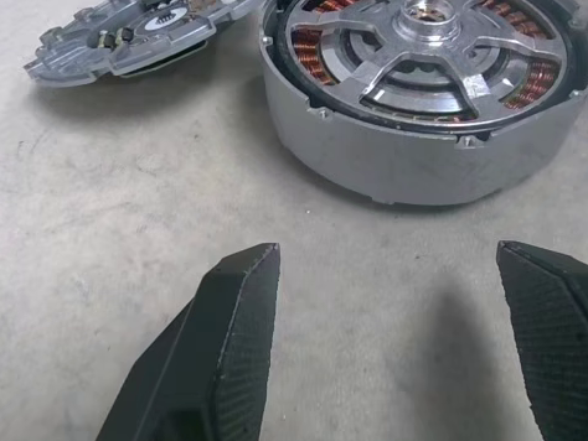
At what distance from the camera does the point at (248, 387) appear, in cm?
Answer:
7.9
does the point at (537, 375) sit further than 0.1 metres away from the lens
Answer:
no
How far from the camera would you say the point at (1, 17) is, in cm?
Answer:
17.1
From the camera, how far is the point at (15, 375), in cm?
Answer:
9.3
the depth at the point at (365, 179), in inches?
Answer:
4.0
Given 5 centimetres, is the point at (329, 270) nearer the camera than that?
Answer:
no
